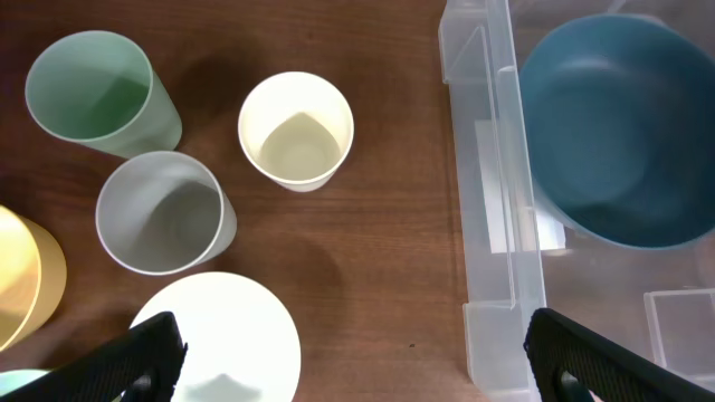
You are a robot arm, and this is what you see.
Is the mint cup at 101,105 left or right of the gripper, and by how much, in millimeters? No need to be exact. Number only. Use signs: + is left.
Answer:
205
Camera-to-mint cup at 101,105 range, in millimeters? No need to be exact. Number only.
Answer:
286
The yellow bowl at 40,260 sideways from the fingers: how far, in millimeters? No need to be exact. Number only. Positive means left.
Answer:
216
How far does the arm still need to advance before the fingertips are even with the yellow bowl at 40,260, in millimeters? No need to be exact. Number only.
Answer:
130
